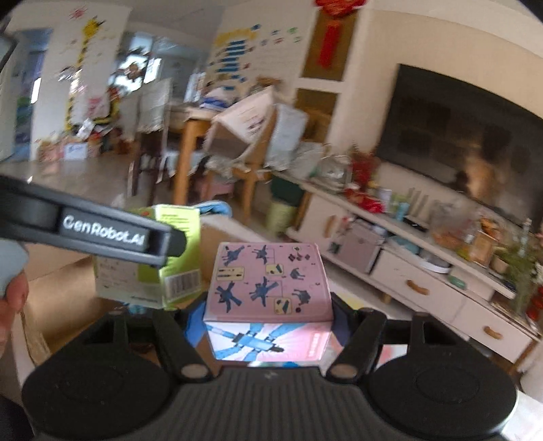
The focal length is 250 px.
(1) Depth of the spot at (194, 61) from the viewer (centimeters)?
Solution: 274.8 cm, roughly.
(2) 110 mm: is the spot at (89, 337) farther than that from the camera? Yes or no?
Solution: no
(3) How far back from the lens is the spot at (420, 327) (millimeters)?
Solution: About 69 mm.
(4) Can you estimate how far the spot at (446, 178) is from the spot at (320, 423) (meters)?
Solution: Around 1.511 m.
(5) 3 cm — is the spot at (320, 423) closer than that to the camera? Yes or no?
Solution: no
